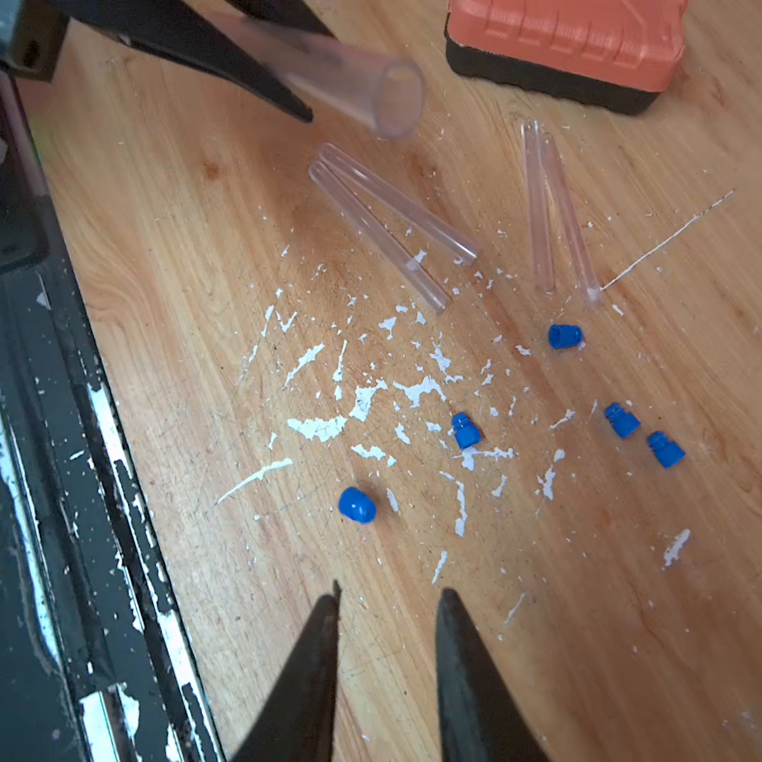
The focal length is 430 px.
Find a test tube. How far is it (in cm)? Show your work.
Pixel: (348, 204)
Endpoints: (310, 164), (445, 307)
Apparent size = √((445 − 310)² + (307 − 164)²) = 197 px
Physical size ≈ 15.6 cm
Distance from the camera = focal length × physical size ÷ apparent size = 430 × 15.6 ÷ 197 = 34.1 cm
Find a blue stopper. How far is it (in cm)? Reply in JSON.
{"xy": [357, 506], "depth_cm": 26.5}
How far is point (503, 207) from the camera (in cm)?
34.6
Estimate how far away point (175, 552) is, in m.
0.257
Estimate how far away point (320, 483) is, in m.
0.275
